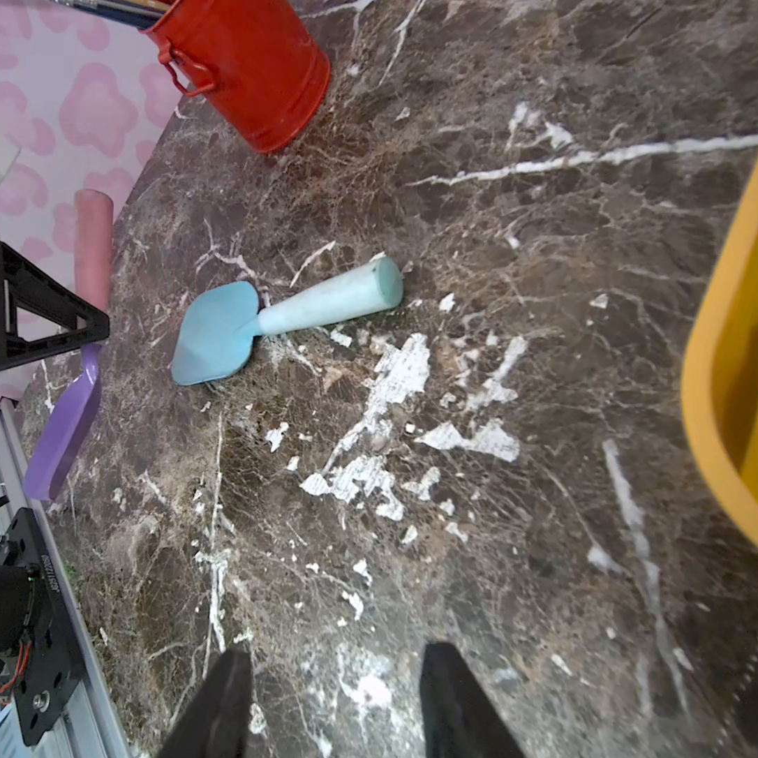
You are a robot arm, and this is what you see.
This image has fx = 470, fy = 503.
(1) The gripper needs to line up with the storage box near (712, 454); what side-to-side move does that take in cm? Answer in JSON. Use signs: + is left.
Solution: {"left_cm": -9.0}
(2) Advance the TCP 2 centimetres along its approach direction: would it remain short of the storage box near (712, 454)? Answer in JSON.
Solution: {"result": true}
